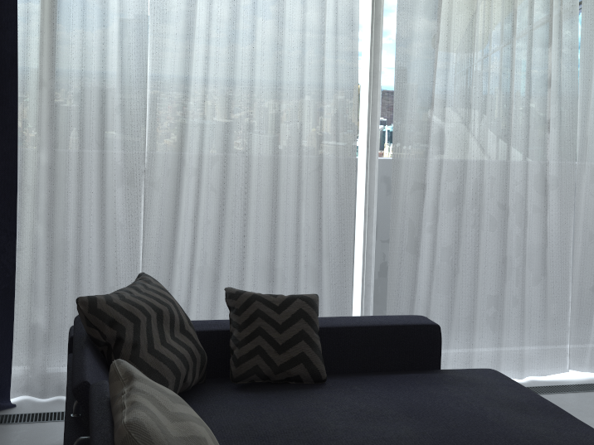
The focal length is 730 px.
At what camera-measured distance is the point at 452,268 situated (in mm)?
4049

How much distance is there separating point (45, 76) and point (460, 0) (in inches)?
87.2

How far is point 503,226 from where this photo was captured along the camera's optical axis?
4.09m

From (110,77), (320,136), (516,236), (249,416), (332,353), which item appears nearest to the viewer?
(249,416)

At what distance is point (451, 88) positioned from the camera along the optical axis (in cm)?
399

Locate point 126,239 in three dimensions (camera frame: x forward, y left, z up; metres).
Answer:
(3.60, 0.84, -0.08)

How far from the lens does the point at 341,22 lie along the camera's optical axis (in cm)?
379

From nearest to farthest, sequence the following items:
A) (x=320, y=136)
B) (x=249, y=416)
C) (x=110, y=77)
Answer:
(x=249, y=416)
(x=110, y=77)
(x=320, y=136)

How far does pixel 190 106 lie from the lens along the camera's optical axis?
3.61 m

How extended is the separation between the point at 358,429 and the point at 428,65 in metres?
2.02

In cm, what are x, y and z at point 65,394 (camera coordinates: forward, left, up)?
(363, 113, -83)

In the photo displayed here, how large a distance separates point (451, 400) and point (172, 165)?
5.51 ft

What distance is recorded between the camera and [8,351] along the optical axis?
348 centimetres

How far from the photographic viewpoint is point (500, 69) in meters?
4.01

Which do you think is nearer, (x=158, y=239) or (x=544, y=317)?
(x=158, y=239)

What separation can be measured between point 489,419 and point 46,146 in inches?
88.8

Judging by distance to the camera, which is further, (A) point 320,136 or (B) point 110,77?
(A) point 320,136

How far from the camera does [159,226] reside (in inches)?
144

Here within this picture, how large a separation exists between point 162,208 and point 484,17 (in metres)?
2.01

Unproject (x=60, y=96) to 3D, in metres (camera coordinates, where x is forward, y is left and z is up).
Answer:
(3.40, 1.13, 0.60)

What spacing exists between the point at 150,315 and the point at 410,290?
171 cm

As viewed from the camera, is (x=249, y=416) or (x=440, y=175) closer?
(x=249, y=416)

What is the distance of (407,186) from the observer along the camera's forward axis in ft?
13.0
